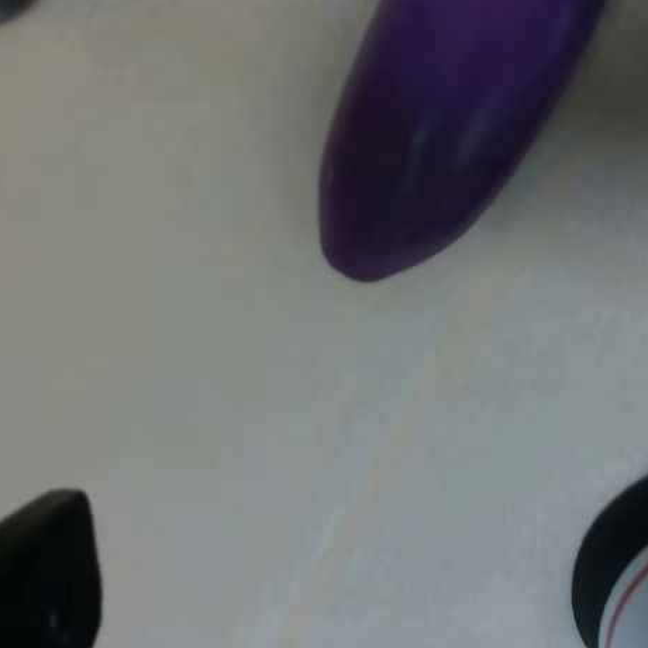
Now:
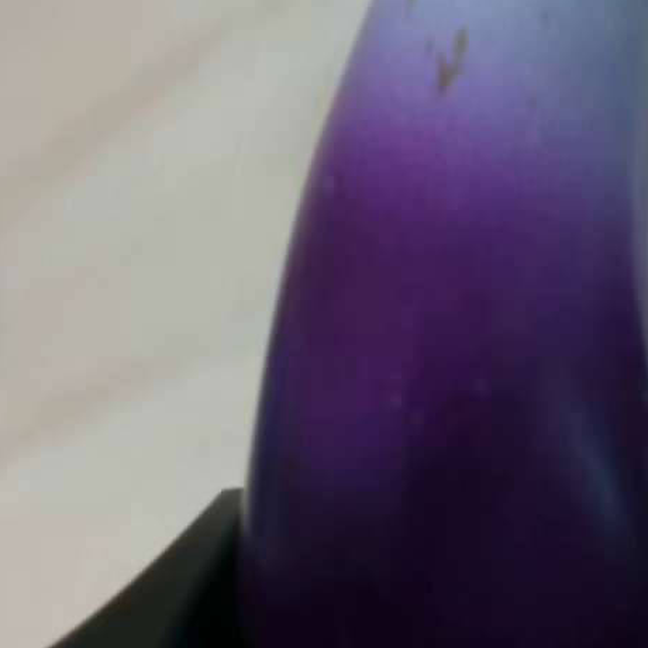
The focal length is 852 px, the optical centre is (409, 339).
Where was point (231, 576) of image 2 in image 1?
on the gripper
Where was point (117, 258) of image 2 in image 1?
out of view
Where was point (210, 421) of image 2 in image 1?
out of view
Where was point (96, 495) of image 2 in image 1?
out of view
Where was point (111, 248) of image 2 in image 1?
out of view
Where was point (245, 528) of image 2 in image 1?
on the gripper
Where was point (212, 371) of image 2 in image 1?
out of view
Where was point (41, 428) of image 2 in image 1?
out of view
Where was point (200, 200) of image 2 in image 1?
out of view
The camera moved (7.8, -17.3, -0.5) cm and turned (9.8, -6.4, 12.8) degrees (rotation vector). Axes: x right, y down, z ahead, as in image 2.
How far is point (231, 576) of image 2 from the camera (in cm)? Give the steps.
Match in image 1: it moves with the camera, so can't triangulate
Depth by eye ≈ 9.6 cm
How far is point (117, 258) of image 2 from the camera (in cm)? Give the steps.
Match in image 1: out of view, so can't triangulate
Depth by eye ≈ 25.9 cm
